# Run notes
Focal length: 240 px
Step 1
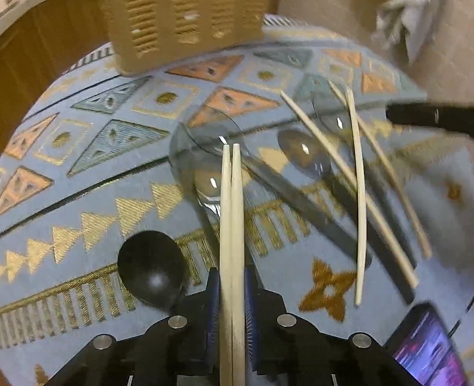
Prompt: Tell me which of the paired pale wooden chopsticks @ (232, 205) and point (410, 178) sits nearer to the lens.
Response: The paired pale wooden chopsticks @ (232, 205).

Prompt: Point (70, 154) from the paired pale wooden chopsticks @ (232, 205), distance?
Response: 5.7 inches.

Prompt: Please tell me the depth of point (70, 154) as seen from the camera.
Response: 6.5 inches.

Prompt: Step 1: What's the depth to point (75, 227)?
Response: 5.5 inches.

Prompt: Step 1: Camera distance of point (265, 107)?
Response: 8.0 inches.

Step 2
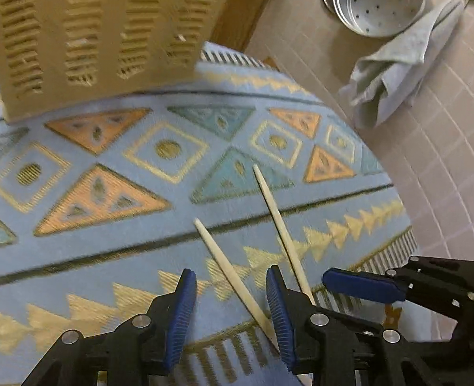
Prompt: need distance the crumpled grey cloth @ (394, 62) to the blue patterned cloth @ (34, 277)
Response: 21.9 inches.

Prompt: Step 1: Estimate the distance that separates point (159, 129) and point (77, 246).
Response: 4.2 inches.

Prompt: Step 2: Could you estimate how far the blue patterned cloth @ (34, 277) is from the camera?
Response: 3.6 inches.

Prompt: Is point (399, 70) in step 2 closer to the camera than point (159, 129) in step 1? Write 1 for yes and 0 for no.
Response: 0

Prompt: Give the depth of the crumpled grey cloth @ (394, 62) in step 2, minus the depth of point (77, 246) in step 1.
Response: 8.0 inches.

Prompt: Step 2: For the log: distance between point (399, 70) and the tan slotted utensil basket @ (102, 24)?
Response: 18.2 inches.

